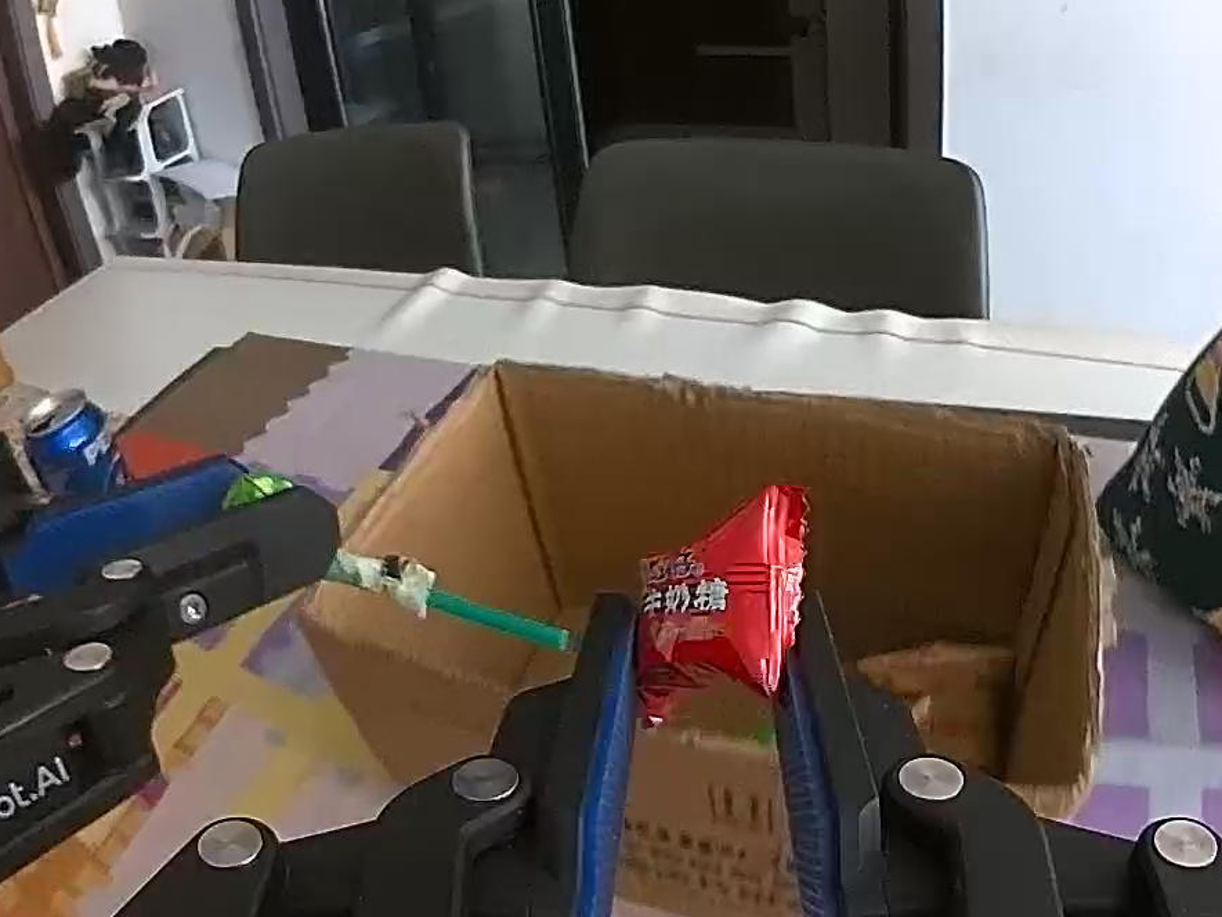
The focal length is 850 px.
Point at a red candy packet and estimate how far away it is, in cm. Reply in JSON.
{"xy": [723, 607], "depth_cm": 10.7}
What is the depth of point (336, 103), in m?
1.836
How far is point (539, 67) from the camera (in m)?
1.612
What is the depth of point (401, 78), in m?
1.782
